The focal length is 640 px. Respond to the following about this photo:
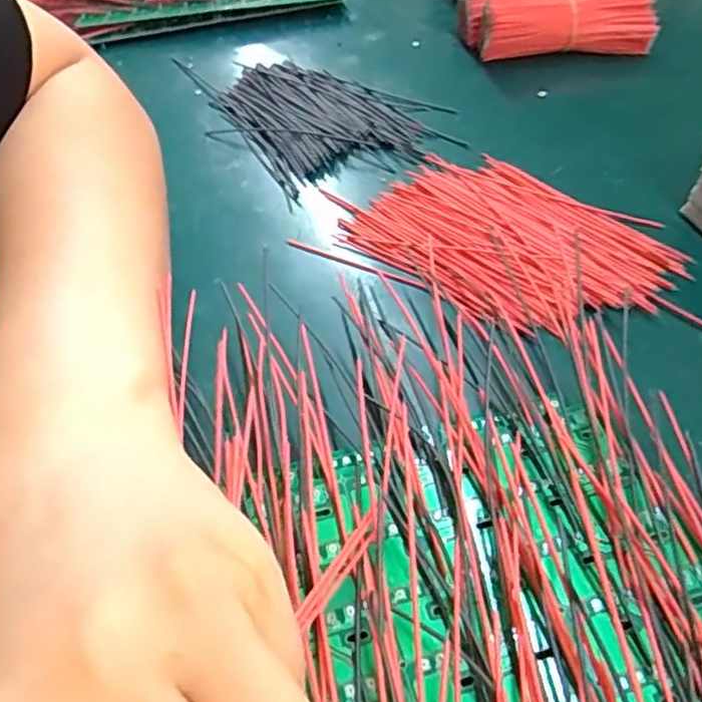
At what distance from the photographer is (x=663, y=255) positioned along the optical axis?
310mm

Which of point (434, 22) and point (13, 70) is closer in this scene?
point (13, 70)

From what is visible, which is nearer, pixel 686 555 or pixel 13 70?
pixel 686 555

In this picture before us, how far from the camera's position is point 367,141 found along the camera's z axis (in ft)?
1.279

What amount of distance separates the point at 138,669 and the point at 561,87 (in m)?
0.451

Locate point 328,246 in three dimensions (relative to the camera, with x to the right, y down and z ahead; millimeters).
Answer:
(-12, -54, 335)

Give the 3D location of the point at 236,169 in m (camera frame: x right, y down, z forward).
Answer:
(-0.068, -0.108, 0.383)

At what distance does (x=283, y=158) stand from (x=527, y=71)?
0.638 feet

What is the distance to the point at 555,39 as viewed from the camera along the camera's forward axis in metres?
0.444

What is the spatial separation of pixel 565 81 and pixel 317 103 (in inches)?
6.98

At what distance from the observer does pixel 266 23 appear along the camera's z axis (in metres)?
0.512

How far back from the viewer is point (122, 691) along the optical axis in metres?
0.107

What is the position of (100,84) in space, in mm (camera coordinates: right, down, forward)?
(-107, -114, 277)

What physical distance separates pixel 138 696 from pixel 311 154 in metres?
0.323

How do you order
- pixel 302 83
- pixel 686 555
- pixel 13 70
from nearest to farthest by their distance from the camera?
pixel 686 555 < pixel 13 70 < pixel 302 83

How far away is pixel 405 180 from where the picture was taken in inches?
14.08

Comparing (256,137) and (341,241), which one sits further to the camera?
(256,137)

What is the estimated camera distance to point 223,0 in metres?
0.503

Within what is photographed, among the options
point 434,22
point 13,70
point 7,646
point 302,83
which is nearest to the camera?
point 7,646

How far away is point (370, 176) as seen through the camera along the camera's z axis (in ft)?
1.213

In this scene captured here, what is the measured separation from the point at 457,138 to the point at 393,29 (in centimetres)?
17.2

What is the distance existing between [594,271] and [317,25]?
0.338 metres

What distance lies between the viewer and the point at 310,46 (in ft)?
1.599
